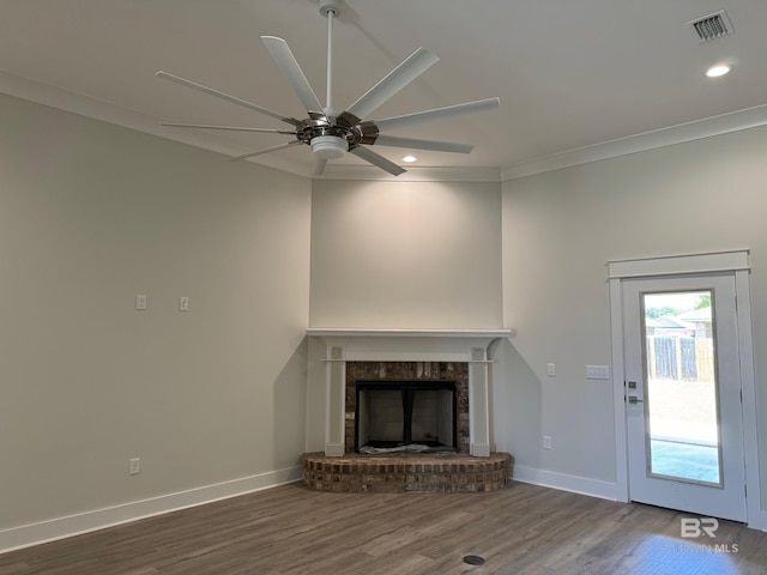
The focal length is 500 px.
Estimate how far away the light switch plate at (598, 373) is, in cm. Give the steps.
Endpoints: (585, 372), (609, 372)
Real size ≈ 21.7 cm
Size in pixels = 609 − 585 = 24 px
Depth = focal length × real size ÷ size in pixels = 500 × 21.7 ÷ 24 = 452.1 cm
